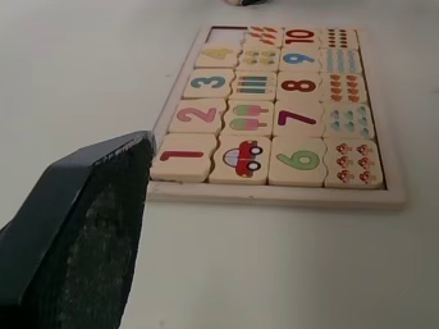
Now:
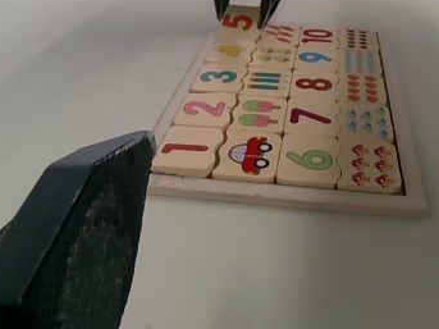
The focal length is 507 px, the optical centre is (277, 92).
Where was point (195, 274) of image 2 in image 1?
[200, 274]
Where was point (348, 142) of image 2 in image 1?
[333, 142]
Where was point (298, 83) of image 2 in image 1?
[284, 86]
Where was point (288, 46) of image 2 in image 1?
[272, 48]
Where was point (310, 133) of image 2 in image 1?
[297, 135]
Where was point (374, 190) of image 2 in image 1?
[358, 186]
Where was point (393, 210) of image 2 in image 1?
[376, 204]
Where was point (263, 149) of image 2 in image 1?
[254, 152]
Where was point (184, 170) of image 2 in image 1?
[182, 176]
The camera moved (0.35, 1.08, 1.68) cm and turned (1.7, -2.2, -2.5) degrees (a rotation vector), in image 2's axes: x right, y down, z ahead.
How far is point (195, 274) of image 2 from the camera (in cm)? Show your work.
In image 1: (200, 274)
Lens distortion: small
With the camera's turn undone = (200, 274) rotated by (-1.7, 2.2, 2.5) degrees = (211, 287)
Disparity in x = 211 - 195 = 16 px
Pixels from centre = 211 - 277 = -66 px
Depth = (focal length * move right - pixels from centre * move ahead) / disparity = (507 * 0.35 - (-66) * 1.68) / 16 = (177.45 - (-110.88)) / 16 = 288.33 / 16 = 18.0 cm
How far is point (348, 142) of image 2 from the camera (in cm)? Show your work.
In image 1: (333, 142)
Lens distortion: small
With the camera's turn undone = (333, 142) rotated by (-1.7, 2.2, 2.5) degrees = (350, 160)
Disparity in y = 160 - 142 = 18 px
Pixels from centre = 160 - 92 = 68 px
Depth = (focal length * move down - pixels from centre * move ahead) / disparity = (507 * 1.08 - 68 * 1.68) / 18 = (547.56 - 114.24) / 18 = 433.32 / 18 = 24.1 cm
